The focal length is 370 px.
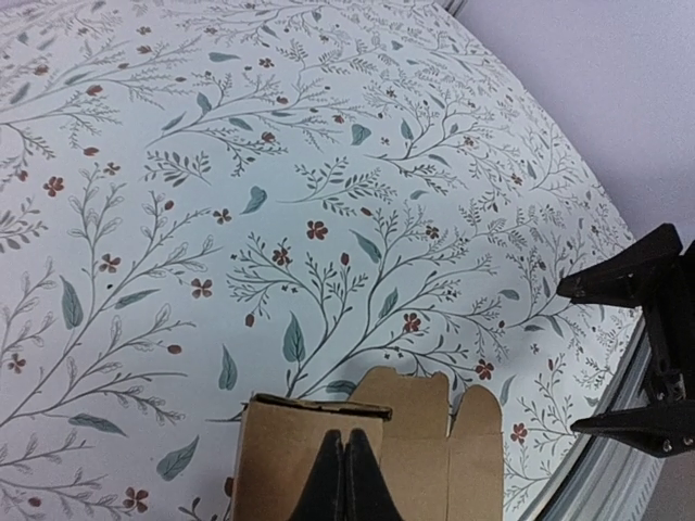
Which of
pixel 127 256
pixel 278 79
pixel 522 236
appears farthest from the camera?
pixel 522 236

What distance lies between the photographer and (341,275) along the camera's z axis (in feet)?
0.850

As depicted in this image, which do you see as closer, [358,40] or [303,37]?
[303,37]

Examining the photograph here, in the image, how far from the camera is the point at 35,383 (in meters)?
0.151

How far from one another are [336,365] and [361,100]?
0.882 feet

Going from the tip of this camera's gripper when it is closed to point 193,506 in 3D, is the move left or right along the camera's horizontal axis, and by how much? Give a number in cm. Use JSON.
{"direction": "left", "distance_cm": 8.2}

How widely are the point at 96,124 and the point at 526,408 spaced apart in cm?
41.9

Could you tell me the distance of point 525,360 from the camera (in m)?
0.287

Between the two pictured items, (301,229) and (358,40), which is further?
(358,40)

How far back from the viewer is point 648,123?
1.514ft

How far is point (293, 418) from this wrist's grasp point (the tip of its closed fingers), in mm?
28

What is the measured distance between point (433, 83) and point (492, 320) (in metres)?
0.320

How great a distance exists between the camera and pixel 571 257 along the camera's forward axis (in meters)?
0.387

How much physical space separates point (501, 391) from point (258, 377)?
18.8 centimetres

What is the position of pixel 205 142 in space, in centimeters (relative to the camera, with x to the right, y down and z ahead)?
(-10.8, -8.8, 26.7)

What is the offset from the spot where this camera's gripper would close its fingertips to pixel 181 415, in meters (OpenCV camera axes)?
(-0.090, 0.036, 0.087)

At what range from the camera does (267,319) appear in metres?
0.225

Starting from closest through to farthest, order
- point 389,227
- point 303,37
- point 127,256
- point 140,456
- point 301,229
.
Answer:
1. point 140,456
2. point 127,256
3. point 301,229
4. point 389,227
5. point 303,37

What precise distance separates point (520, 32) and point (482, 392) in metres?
0.698

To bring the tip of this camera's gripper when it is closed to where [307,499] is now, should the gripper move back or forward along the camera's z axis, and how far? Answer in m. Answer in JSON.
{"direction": "back", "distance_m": 0.031}

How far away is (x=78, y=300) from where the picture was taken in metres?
0.182

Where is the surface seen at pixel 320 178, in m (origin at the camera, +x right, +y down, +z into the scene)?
(-0.019, -0.061, 0.293)

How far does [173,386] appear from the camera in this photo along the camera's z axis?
18.4 cm

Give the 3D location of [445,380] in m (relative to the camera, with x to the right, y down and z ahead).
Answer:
(0.071, 0.087, 0.241)

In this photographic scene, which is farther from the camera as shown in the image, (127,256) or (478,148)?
(478,148)

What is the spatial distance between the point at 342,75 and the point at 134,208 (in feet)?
0.867

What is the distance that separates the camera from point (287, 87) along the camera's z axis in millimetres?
331
